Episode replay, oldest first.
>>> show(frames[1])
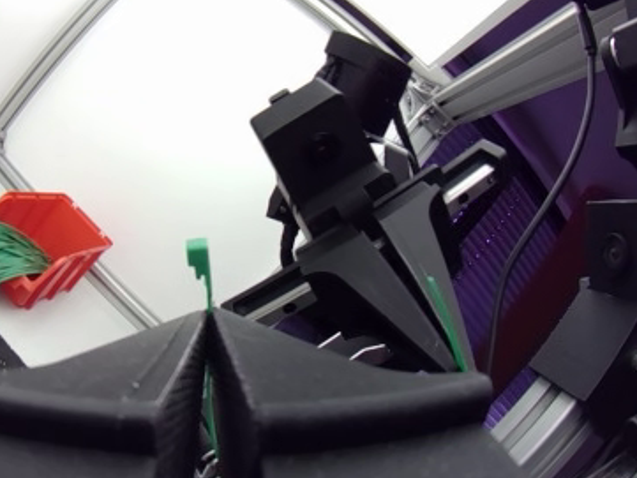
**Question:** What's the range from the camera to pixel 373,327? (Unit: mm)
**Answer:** 160 mm

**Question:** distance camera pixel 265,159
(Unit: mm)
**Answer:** 795 mm

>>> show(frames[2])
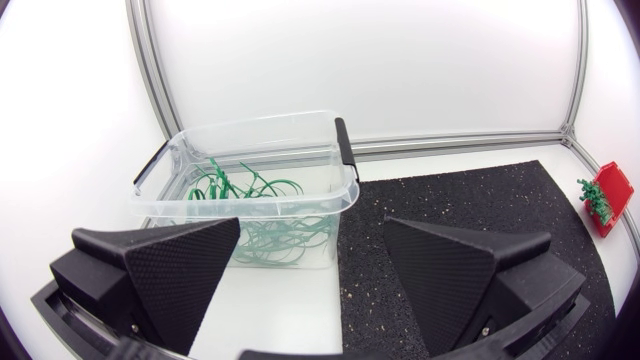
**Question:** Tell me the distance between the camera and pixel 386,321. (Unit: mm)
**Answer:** 222 mm

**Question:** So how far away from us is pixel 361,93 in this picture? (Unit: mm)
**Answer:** 465 mm

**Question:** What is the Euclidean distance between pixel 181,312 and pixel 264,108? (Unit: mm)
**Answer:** 464 mm

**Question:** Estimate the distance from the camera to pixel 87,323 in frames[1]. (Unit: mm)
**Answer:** 610 mm

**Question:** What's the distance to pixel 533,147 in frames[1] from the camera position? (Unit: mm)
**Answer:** 2469 mm

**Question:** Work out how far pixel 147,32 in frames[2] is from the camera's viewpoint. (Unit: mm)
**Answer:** 323 mm

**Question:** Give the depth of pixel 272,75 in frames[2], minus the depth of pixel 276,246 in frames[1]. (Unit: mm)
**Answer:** -376 mm

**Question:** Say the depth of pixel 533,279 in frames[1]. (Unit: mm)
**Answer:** 2265 mm

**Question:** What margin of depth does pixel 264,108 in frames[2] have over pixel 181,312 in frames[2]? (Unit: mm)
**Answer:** 426 mm

